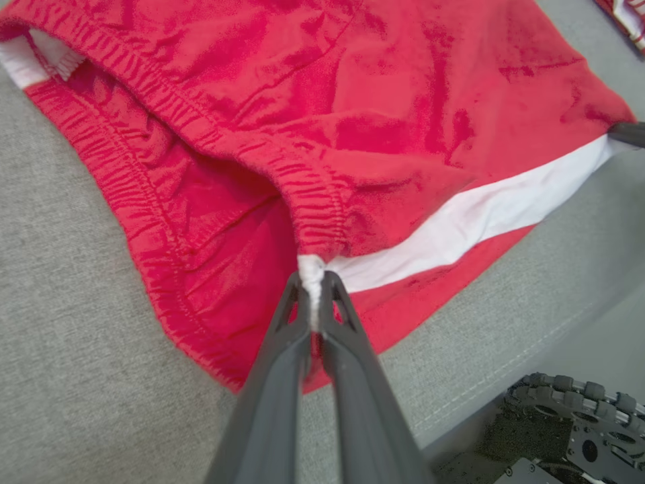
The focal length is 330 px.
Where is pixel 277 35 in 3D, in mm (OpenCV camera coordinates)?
(-23, -105, 165)

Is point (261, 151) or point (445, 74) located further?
point (445, 74)

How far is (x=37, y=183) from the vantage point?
0.434 feet

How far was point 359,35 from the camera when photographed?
0.586ft

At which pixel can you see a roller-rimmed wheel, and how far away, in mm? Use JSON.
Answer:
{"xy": [585, 417], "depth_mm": 372}

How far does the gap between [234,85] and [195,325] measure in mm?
105

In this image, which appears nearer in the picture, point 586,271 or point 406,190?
point 406,190

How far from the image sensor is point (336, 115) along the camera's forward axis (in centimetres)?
14.7

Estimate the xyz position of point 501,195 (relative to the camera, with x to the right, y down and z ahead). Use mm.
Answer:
(104, -27, 191)

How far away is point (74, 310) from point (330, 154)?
4.49 inches

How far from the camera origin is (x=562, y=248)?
21.5 centimetres

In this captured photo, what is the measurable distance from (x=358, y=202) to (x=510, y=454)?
0.422 meters

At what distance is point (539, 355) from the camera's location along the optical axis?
0.196 meters

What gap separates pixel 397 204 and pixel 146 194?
10.2cm

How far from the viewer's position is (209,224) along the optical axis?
14.1 centimetres

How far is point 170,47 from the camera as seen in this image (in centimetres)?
14.1

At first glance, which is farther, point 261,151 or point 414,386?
point 414,386

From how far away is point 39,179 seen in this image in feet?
0.436
